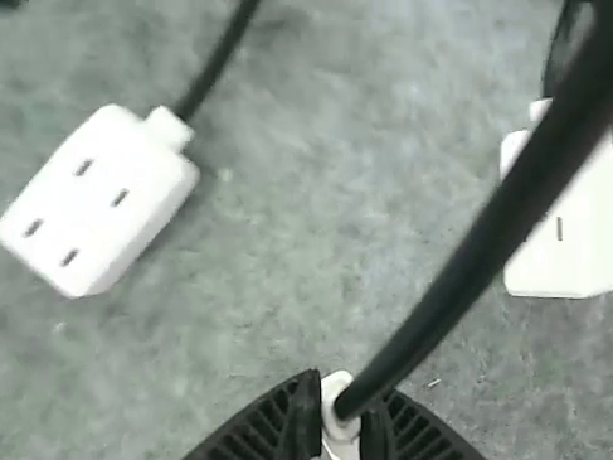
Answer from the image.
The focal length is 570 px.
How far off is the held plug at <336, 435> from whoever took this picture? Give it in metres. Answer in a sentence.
The camera is separated from the held plug at <336, 435> by 0.127 metres.
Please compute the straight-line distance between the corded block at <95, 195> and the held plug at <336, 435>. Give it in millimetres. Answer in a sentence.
The direct distance between the corded block at <95, 195> and the held plug at <336, 435> works out to 97 millimetres.
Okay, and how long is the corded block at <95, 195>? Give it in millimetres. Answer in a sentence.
Physically, the corded block at <95, 195> is about 60 millimetres in length.
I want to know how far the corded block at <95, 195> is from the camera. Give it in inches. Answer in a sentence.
In this image, the depth of the corded block at <95, 195> is roughly 6.3 inches.
